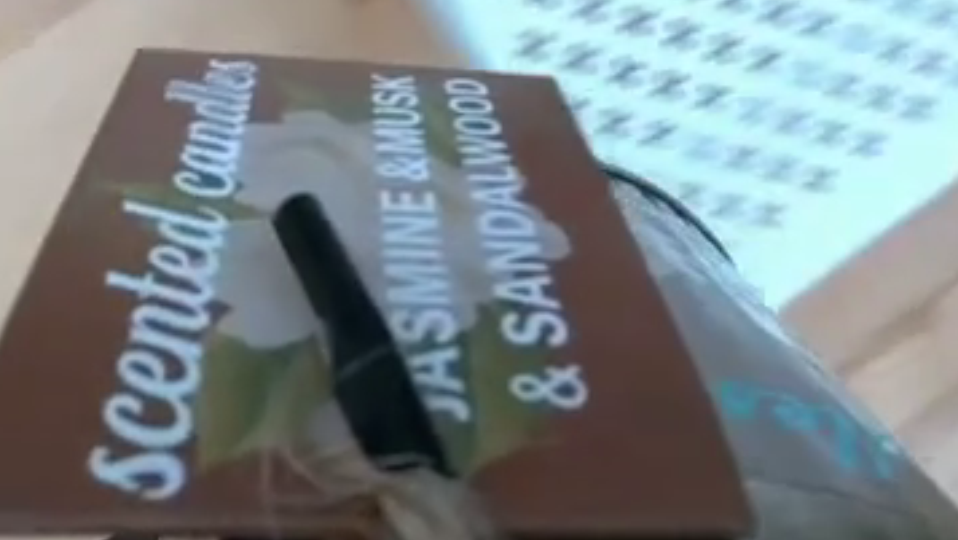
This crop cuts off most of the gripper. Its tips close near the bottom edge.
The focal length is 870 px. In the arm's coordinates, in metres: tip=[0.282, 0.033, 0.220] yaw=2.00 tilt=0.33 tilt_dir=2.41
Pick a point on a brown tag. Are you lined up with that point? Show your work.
Brown tag: at (156, 385)
Spot straight below the gripper: (274, 293)
Error right in the image ≈ -0.040 m
Error up in the image ≈ 0.027 m, ignoring height (the point only appears below the landing spot because of the viewpoint)
Image right, in the arm's axes = (cos(yaw), sin(yaw)) = (cos(2.00), sin(2.00)) = (-0.416, 0.909)
Image up, in the arm's axes = (-sin(yaw), cos(yaw)) = (-0.909, -0.416)
Move = error right × image right + error up × image up = -0.040 × (-0.416, 0.909) + 0.027 × (-0.909, -0.416) = (-0.008, -0.048) m
New position = tip + move = (0.282, 0.033) + (-0.008, -0.048) = (0.274, -0.015) m
Length of the move = √((-0.008)² + (-0.048)²) = 0.049 m
Lined up (within 0.02 m)? 0.049 ≥ 0.02, so no
